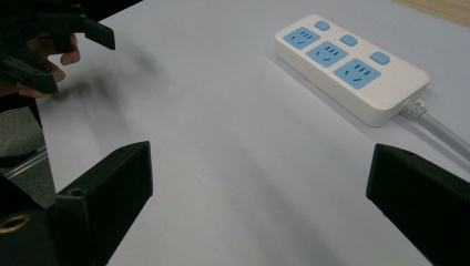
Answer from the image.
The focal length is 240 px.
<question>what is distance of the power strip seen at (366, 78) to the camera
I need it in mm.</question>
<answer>I'd say 239 mm.</answer>
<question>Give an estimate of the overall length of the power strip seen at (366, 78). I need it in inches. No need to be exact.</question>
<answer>I'd guess 7 in.</answer>
